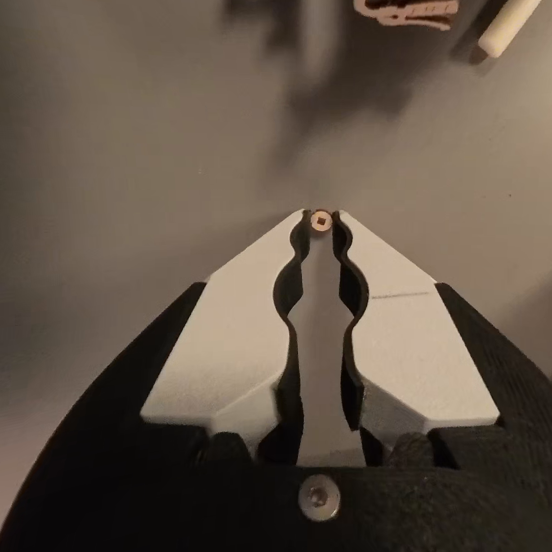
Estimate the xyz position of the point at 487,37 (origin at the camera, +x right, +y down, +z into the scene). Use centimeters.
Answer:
(7.4, -8.4, 11.1)

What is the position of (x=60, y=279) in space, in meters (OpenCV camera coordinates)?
(-0.096, 0.000, 0.181)

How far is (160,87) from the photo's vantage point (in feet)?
0.46

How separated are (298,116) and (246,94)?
0.071ft

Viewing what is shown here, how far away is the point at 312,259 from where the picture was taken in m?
0.16

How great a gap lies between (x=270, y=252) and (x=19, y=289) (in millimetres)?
139

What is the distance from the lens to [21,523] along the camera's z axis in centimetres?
6.0

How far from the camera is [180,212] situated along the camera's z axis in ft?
0.53

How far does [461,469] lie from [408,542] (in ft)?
0.05

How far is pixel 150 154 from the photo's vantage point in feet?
0.50

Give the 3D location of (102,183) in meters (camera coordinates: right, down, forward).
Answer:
(-0.071, -0.040, 0.160)

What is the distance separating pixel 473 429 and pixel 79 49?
0.571 ft

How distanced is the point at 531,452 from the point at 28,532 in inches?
2.98

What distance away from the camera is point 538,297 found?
5.99 inches

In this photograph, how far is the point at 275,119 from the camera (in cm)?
13.9

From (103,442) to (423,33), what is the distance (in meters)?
0.15

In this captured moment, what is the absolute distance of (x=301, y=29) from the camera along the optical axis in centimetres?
12.5

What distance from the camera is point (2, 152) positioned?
6.31 inches
